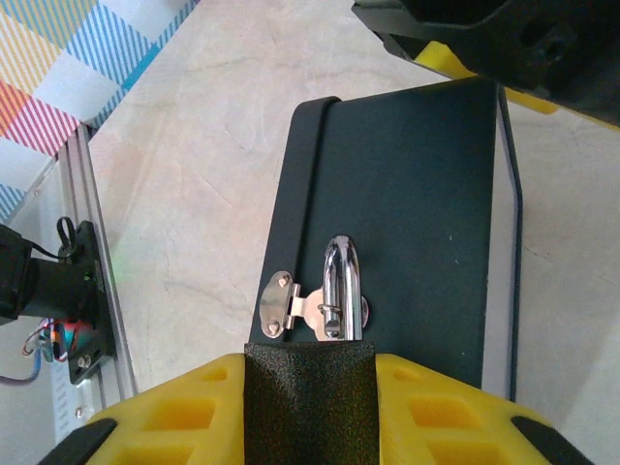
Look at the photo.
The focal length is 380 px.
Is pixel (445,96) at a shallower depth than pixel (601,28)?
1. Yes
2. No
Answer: 2
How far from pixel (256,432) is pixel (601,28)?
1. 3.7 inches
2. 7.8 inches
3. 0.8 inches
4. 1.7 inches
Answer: 1
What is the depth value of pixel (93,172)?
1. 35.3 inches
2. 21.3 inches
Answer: 2
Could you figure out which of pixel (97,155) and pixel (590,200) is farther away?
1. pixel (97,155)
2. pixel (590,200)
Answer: 1
